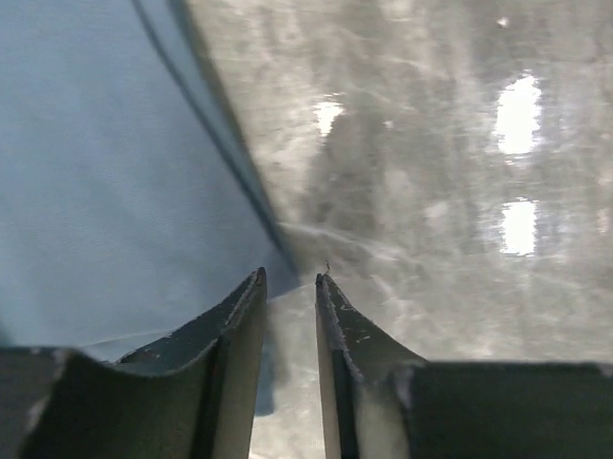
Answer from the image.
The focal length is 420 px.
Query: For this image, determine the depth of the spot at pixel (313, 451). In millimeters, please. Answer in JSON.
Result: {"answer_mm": 198}
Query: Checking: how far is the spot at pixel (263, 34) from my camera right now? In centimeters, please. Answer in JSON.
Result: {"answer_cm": 13.9}
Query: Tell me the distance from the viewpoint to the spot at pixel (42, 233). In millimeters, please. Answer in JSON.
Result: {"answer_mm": 190}
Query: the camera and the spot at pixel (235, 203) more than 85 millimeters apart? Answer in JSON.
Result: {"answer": true}
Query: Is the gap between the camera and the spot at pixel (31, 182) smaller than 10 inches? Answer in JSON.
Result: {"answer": true}
